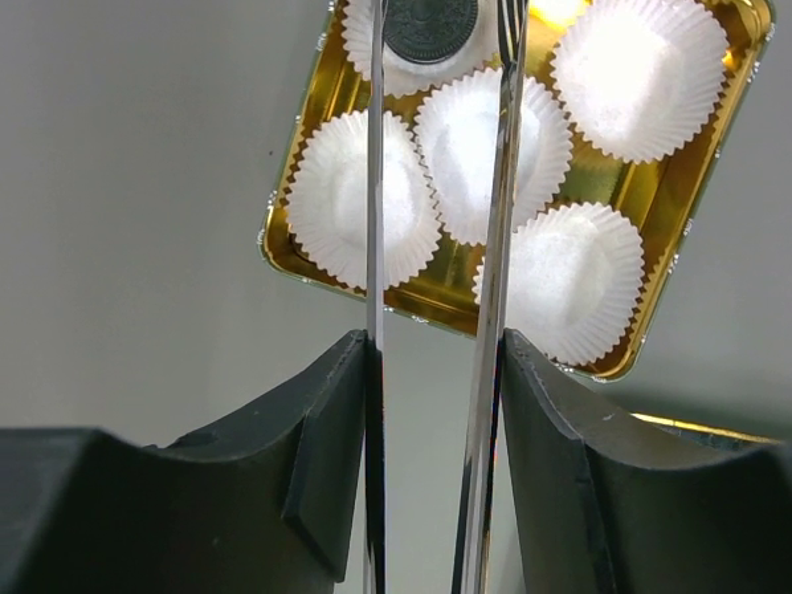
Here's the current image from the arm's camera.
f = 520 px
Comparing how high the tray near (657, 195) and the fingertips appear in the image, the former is higher.
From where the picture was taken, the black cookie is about 22.6 centimetres away.
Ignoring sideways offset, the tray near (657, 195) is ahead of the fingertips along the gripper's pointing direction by 10.8 centimetres.
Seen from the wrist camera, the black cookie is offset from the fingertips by 0.2 centimetres left.
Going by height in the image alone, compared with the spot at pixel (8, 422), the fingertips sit higher.
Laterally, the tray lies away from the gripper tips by 10.7 centimetres right.
